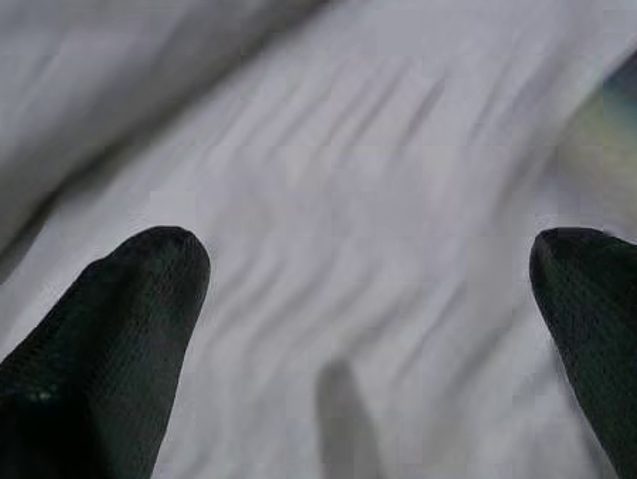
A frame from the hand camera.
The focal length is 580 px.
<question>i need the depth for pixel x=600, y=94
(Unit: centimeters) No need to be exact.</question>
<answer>about 15 centimeters</answer>
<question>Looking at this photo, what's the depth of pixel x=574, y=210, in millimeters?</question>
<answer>about 145 millimeters</answer>
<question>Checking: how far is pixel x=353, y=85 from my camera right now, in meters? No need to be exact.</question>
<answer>about 0.19 meters</answer>
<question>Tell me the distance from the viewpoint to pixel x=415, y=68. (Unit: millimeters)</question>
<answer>about 185 millimeters</answer>
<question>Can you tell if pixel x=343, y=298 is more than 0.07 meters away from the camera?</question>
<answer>yep</answer>
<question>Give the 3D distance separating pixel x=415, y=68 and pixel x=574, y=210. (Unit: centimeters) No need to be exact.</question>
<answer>about 7 centimeters</answer>
